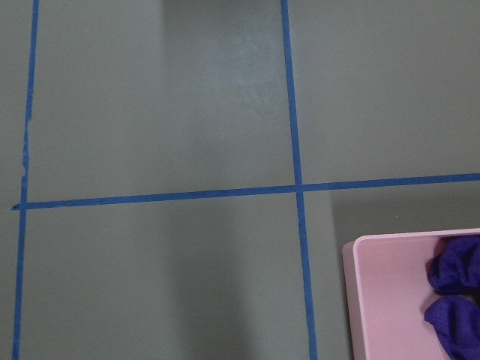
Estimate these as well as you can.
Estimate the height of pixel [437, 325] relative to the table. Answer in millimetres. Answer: 20 millimetres
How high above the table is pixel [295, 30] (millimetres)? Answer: 0 millimetres
